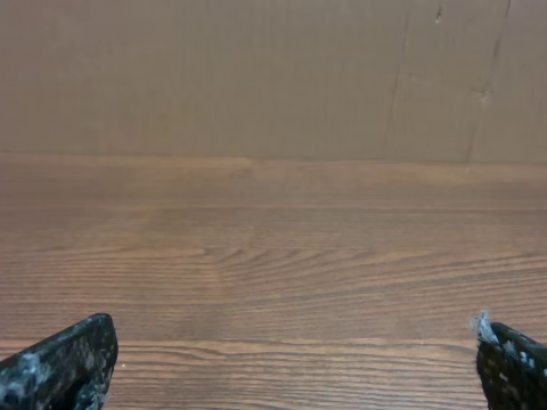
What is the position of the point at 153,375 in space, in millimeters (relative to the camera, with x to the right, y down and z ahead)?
(-87, 124, 275)

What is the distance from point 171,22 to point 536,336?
57.3 cm

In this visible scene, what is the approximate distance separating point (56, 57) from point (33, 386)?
617 millimetres

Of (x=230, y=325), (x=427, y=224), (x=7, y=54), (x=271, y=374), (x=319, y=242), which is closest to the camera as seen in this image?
(x=271, y=374)

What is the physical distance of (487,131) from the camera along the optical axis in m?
0.588

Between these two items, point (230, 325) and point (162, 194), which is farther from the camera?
point (162, 194)

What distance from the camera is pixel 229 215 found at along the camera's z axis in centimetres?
46.5

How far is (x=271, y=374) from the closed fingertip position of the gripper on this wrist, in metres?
0.201

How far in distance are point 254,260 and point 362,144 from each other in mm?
319

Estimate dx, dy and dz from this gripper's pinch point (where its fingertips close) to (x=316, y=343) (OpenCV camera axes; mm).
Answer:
(28, 78, 201)

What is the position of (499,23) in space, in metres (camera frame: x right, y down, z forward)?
(0.330, -0.265, 0.511)

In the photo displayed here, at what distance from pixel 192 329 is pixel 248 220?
170 millimetres

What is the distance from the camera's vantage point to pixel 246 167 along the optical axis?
0.587m

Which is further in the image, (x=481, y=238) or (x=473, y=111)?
(x=473, y=111)

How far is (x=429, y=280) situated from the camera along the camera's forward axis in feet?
1.171

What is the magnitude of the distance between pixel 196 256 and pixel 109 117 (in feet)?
1.101

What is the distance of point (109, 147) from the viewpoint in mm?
629

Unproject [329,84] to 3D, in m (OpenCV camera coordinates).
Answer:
(0.088, -0.185, 0.565)

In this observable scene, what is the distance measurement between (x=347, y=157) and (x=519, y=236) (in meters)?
0.288

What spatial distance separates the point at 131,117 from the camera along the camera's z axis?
1.982ft

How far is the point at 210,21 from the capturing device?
53.1cm

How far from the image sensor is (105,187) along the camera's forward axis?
529mm

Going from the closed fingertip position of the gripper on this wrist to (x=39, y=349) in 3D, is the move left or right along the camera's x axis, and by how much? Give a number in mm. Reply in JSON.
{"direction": "left", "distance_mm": 52}

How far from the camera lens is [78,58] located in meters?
0.564

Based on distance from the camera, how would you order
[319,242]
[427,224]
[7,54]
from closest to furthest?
[319,242], [427,224], [7,54]

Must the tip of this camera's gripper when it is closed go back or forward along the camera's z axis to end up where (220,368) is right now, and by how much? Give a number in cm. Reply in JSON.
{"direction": "forward", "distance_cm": 18.4}

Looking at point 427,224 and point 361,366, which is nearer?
point 361,366
